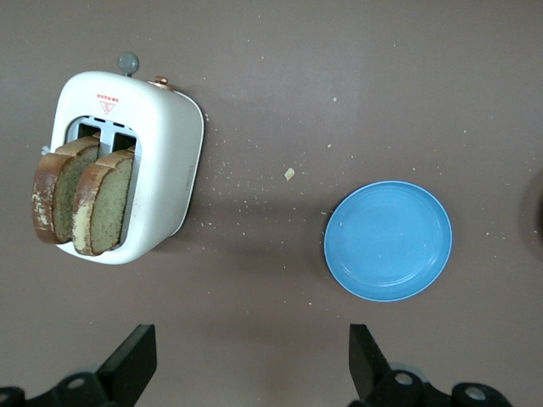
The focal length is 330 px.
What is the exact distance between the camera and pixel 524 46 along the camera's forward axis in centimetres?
46.5

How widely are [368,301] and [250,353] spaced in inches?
9.02

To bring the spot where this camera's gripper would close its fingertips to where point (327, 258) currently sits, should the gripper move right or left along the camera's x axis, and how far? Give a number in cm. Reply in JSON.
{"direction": "right", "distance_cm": 9.4}

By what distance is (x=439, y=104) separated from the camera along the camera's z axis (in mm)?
487

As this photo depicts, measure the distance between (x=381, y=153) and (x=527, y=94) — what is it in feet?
0.734

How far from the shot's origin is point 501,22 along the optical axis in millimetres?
461

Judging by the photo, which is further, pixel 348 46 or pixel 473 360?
pixel 473 360

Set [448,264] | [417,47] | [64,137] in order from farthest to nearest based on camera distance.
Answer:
[448,264]
[417,47]
[64,137]

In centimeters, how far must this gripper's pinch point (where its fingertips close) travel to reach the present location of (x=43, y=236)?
26.6

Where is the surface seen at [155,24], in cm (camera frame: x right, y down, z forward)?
(-17.6, -27.1, 48.3)

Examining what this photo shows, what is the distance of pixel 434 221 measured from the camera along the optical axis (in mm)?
512

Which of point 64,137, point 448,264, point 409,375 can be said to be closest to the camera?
point 409,375

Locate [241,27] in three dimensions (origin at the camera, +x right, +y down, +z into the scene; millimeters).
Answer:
(-48, -263, 478)

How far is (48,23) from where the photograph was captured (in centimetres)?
49.0

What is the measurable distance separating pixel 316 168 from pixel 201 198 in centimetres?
19.2

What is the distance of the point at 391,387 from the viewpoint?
10.0 cm

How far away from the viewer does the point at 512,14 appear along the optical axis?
0.458 metres

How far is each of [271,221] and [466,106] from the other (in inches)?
13.45

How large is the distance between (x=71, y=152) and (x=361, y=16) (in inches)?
16.46

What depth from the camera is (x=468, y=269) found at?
537 millimetres

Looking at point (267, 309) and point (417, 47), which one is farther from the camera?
point (267, 309)

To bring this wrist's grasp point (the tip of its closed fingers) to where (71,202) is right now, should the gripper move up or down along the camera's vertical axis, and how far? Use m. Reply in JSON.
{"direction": "up", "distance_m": 0.067}

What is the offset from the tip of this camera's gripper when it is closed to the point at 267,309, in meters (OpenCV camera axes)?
(-0.001, 0.114, 0.404)

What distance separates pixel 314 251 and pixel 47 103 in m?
0.487

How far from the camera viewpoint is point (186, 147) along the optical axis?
433 mm

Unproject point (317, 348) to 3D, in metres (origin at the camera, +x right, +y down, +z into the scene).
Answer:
(0.077, 0.250, 0.580)

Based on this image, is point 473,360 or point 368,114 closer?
point 368,114
